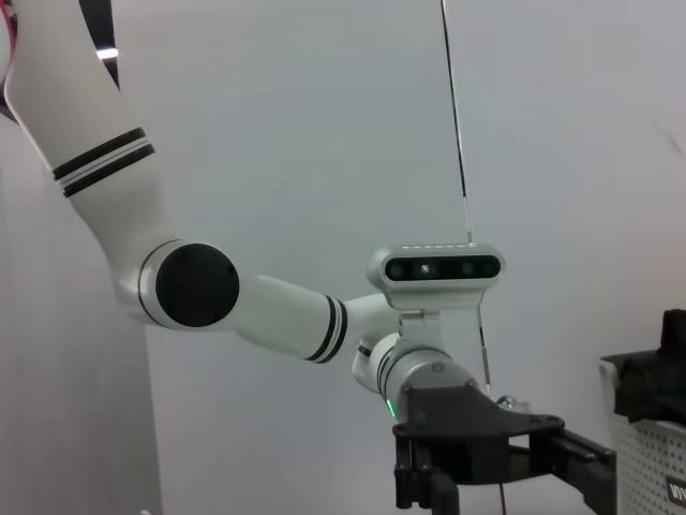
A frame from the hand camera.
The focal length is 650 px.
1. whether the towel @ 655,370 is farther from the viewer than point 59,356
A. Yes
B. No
B.
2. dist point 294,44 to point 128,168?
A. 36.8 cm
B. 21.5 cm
A.
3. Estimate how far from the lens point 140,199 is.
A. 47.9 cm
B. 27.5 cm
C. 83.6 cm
A.
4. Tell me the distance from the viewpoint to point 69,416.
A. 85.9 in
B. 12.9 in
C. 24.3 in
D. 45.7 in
A.
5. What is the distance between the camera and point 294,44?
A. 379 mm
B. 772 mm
B.
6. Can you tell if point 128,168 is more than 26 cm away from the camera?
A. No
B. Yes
B.
